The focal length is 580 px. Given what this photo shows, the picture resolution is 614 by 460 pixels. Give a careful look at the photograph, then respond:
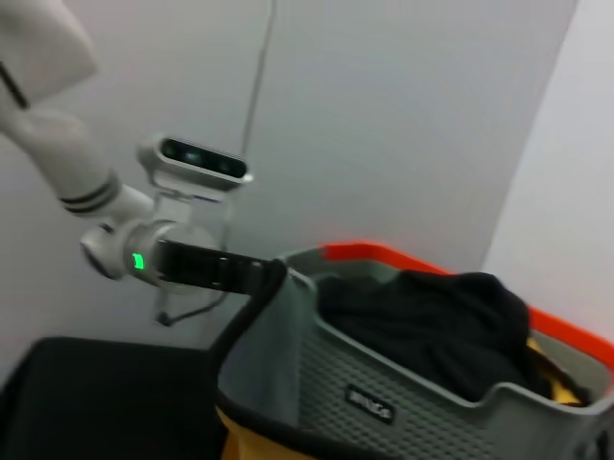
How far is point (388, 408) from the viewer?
54.9 centimetres

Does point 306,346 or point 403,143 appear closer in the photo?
point 306,346

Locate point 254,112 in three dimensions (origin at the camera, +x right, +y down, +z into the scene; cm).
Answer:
(-6.9, -14.0, 68.5)

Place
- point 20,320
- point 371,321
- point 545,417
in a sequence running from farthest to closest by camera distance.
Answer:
1. point 20,320
2. point 371,321
3. point 545,417

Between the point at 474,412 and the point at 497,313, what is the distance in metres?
0.111

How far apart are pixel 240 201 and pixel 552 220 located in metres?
0.401

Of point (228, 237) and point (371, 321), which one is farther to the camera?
point (228, 237)

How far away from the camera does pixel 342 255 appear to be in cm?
75.9

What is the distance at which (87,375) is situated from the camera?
25.50 inches

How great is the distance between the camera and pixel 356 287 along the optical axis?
60.9 cm

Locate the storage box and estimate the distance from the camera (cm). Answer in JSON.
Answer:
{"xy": [403, 403], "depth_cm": 53.9}

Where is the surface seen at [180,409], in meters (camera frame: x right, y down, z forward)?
(-0.144, 0.194, 0.637)

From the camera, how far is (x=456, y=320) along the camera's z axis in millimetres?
573

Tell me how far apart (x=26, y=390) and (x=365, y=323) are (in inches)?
13.96

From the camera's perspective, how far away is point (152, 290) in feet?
2.393

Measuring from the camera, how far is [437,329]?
22.23 inches

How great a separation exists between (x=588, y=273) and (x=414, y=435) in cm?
32.4

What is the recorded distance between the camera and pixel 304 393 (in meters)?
0.599
